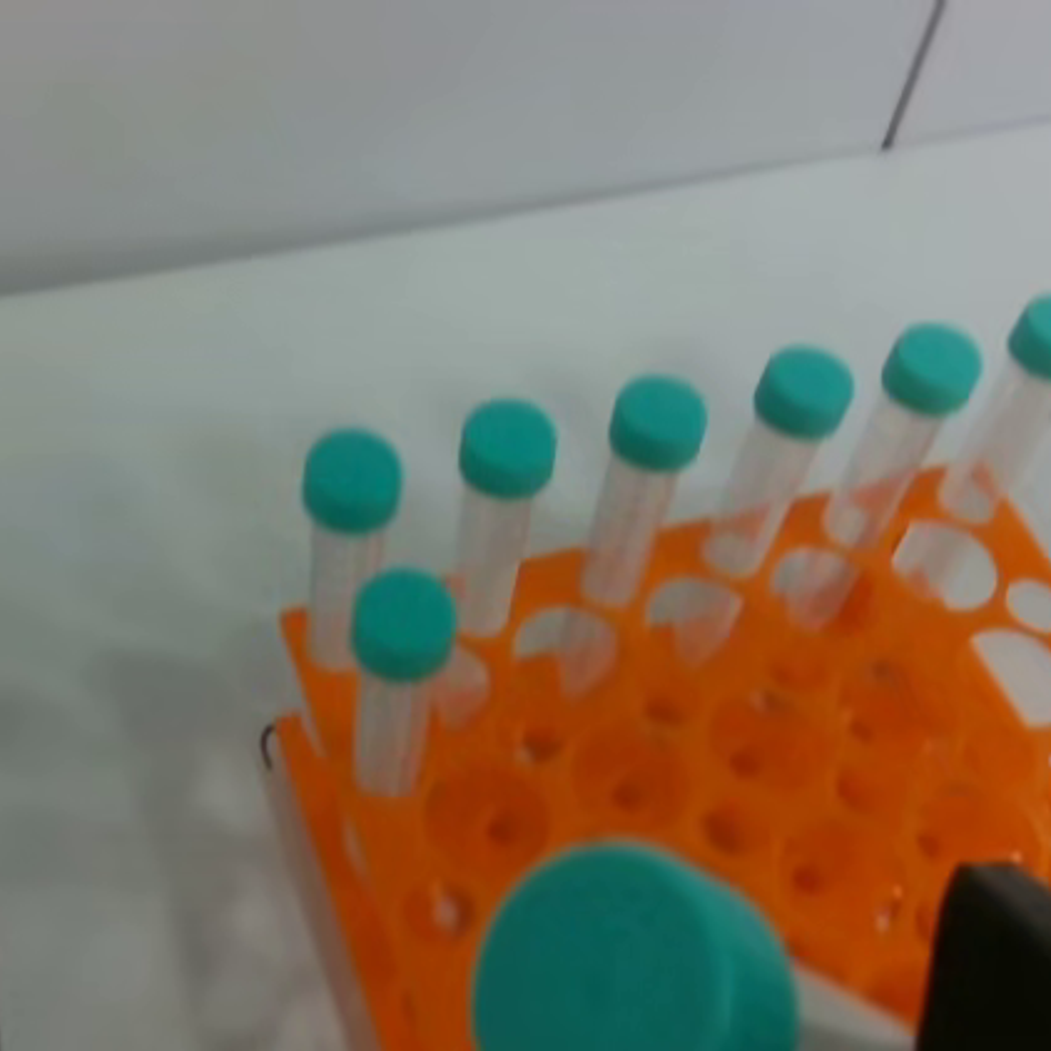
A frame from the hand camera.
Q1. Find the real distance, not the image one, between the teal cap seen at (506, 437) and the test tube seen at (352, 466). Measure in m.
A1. 0.035

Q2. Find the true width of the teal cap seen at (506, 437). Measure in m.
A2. 0.020

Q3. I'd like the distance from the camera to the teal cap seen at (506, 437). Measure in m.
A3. 0.324

